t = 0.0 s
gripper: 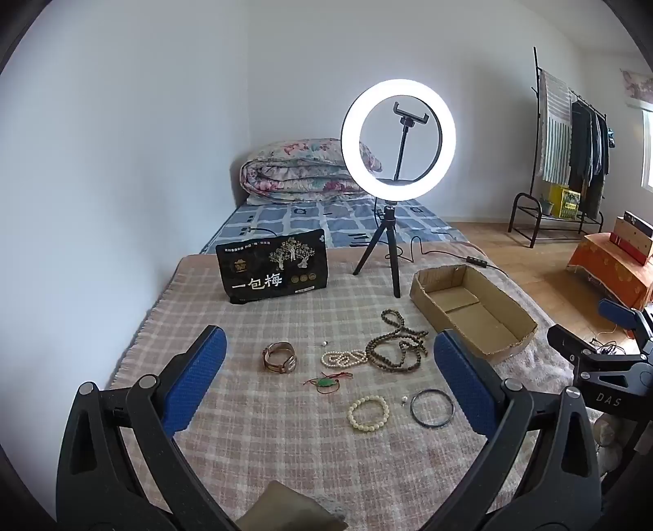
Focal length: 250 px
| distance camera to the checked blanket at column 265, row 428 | 283 mm |
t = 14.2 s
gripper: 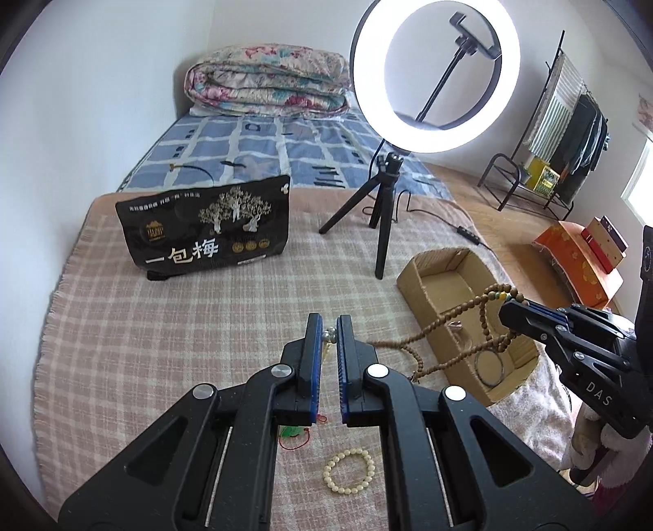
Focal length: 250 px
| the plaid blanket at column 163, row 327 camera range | 273 mm |
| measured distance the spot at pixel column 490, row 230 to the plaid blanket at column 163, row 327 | 1635 mm |
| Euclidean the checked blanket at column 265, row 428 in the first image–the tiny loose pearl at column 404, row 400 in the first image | 204 mm |
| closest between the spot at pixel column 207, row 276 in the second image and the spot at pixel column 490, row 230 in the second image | The spot at pixel column 207, row 276 in the second image |
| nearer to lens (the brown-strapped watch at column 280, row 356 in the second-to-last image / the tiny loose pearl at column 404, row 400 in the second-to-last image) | The tiny loose pearl |
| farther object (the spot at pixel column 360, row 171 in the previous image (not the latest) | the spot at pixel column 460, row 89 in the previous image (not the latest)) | The spot at pixel column 460, row 89 in the previous image (not the latest) |
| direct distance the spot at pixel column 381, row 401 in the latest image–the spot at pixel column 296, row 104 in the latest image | 1105 mm |
